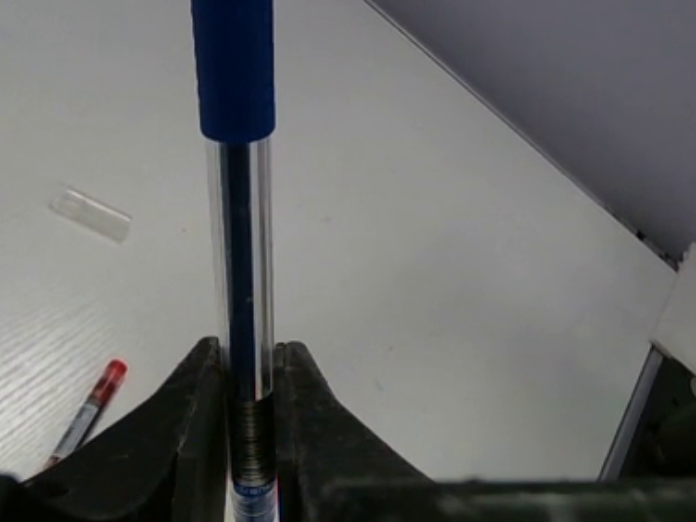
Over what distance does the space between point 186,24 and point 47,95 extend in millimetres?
155

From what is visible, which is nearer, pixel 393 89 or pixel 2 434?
pixel 2 434

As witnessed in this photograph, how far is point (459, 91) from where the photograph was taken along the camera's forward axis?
704mm

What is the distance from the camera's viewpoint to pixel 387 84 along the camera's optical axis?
645mm

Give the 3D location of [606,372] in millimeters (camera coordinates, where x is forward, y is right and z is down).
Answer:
(540, 186, 81)

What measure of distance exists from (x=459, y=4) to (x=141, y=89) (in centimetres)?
38.5

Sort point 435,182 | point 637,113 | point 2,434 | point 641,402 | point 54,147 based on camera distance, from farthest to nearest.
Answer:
point 637,113 → point 435,182 → point 641,402 → point 54,147 → point 2,434

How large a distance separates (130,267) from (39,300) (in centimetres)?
5.5

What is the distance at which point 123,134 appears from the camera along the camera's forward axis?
0.45m

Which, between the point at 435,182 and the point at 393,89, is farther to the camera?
the point at 393,89

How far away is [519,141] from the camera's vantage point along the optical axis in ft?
2.29

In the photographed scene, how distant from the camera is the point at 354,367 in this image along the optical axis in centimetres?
42.3

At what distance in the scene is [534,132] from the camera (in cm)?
75.8

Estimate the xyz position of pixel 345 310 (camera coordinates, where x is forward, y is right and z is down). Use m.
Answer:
(0.448, -0.003, 0.030)

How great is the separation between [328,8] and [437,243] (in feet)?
0.91

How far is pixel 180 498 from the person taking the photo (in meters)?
0.08

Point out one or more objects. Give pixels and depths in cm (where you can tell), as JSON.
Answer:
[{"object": "small clear pen cap", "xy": [91, 213]}, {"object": "red pen", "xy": [91, 404], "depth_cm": 32.2}]

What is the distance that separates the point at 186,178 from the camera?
17.69 inches
